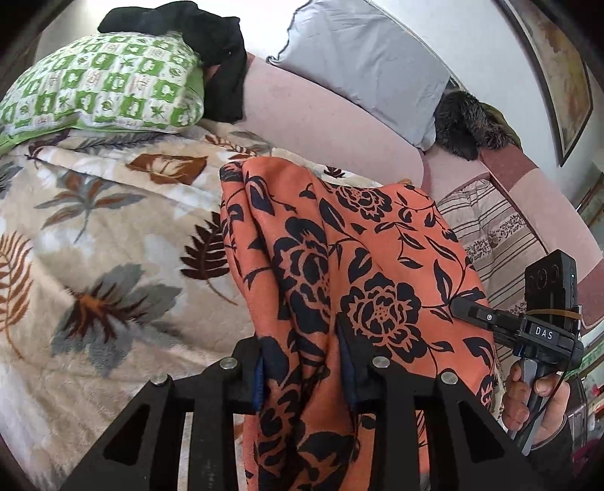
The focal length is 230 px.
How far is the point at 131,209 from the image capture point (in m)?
0.236

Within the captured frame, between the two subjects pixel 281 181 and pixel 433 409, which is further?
pixel 281 181

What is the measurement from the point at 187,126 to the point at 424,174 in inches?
28.88

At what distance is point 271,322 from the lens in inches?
3.68

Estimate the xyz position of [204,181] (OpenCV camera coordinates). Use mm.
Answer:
(-149, -120, 322)

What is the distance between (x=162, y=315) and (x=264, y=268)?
0.154 meters

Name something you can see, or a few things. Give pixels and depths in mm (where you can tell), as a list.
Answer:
- striped cover (490, 234): 584 mm
- green-and-white checked pillow (102, 83)
- pink headboard (321, 121): 489 mm
- grey pillow (362, 64): 468 mm
- black garment (211, 38)
- leaf-print blanket (113, 246): 198 mm

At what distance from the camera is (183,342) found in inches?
7.27

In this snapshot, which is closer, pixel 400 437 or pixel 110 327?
pixel 400 437

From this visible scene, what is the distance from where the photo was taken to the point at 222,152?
394 millimetres

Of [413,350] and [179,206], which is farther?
[179,206]

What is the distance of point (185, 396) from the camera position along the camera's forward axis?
0.064 meters

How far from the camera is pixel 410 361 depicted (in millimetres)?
130

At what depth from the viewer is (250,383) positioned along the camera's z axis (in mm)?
74

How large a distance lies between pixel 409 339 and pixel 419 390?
7.8 cm

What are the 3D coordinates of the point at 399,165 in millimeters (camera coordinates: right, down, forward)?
(303, -289, 624)

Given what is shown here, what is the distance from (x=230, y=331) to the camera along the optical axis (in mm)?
221

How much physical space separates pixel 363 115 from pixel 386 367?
0.676m
